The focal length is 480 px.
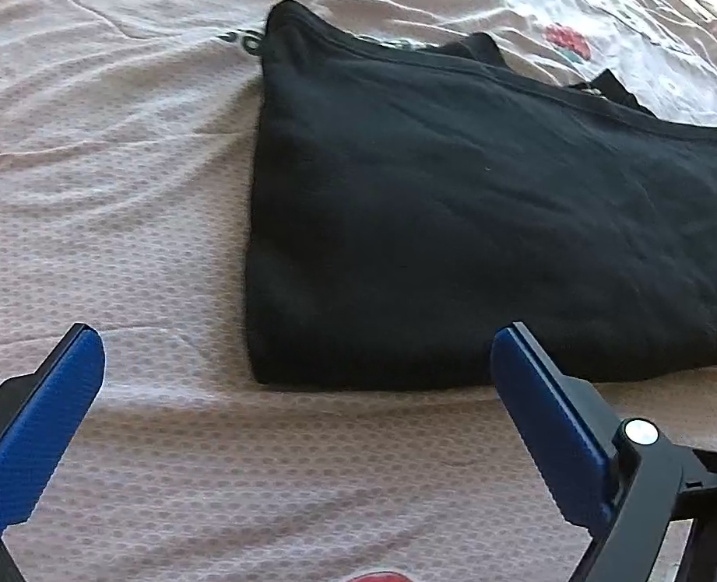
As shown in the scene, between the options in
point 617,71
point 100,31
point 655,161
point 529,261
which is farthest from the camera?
point 617,71

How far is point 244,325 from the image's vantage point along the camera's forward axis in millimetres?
164

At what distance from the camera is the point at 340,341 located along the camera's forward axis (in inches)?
6.32

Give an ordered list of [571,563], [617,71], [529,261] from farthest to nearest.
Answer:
[617,71] > [529,261] > [571,563]

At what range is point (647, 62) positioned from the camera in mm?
429

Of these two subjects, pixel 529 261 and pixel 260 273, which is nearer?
pixel 260 273

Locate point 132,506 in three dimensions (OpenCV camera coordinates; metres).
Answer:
(-0.068, 0.072, 0.131)

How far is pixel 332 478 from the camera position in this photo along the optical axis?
153mm

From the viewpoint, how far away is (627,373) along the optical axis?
194 mm

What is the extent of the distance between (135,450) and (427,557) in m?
0.10

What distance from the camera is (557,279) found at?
19.5 centimetres

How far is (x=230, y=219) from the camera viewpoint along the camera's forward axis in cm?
20.0

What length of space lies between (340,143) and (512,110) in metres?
0.12

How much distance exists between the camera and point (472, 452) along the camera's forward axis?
0.558 feet

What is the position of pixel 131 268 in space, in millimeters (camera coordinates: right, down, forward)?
(-89, -6, 174)

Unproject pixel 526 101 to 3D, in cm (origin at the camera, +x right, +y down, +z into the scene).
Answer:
(11.2, -11.6, 27.8)

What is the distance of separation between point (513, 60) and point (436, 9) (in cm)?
8.0

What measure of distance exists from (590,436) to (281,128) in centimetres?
18.1

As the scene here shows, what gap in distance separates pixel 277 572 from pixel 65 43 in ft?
1.03

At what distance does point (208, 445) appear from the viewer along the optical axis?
14.9 centimetres

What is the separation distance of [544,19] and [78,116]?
446 millimetres

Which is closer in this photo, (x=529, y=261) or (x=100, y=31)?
(x=529, y=261)
